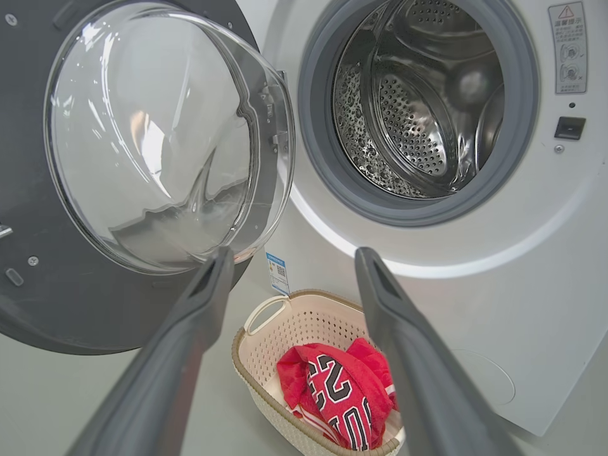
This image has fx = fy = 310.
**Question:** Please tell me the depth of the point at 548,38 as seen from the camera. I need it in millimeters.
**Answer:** About 277 mm.

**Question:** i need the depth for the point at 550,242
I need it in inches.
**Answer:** About 13.2 in.

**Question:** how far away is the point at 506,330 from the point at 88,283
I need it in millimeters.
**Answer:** About 472 mm.

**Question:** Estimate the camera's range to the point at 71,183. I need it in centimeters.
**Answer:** About 21.7 cm.

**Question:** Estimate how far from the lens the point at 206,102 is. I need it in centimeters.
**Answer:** About 27.1 cm.

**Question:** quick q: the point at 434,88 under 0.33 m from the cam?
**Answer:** No.

